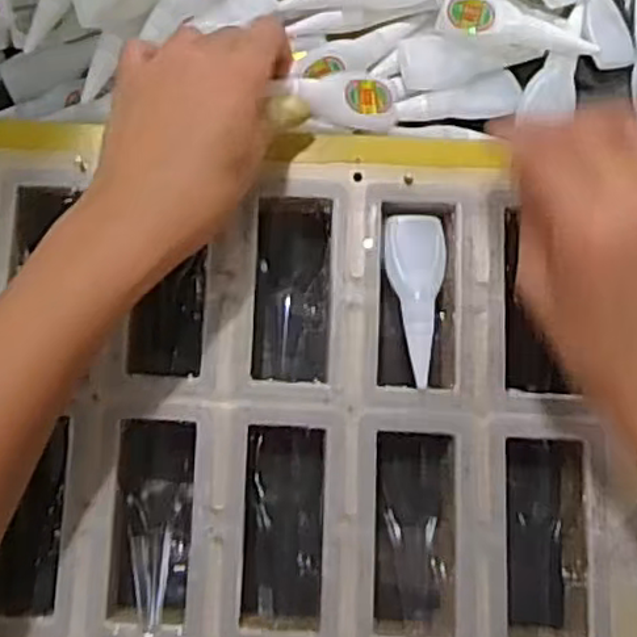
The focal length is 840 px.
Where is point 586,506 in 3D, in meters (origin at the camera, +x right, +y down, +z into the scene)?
(0.126, 0.088, 0.417)

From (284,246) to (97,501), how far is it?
153 millimetres

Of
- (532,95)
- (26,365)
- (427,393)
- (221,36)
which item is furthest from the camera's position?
(532,95)

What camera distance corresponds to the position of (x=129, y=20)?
438mm

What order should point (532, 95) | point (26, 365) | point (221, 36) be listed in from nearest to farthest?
point (26, 365) < point (221, 36) < point (532, 95)

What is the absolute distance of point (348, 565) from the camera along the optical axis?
406 millimetres

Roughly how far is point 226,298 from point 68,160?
0.110 m

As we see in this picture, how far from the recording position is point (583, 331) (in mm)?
347

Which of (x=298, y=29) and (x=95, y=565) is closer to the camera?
(x=95, y=565)

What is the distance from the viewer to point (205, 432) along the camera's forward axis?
40.8 cm

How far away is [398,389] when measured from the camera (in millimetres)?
417

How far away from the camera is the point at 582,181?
33.1cm

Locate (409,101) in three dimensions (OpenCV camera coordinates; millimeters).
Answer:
(49, -117, 449)

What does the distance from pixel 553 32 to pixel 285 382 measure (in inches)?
9.42

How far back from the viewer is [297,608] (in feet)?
1.410

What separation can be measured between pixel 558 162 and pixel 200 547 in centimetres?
23.6

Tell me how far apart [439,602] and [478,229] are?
179mm

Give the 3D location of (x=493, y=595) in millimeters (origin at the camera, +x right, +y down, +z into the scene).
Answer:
(80, 127, 407)

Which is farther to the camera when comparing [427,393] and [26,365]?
[427,393]

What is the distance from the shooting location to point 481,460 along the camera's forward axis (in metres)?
0.415

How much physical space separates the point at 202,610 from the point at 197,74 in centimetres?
24.4

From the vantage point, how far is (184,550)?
40.5 centimetres

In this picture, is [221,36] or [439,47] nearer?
[221,36]
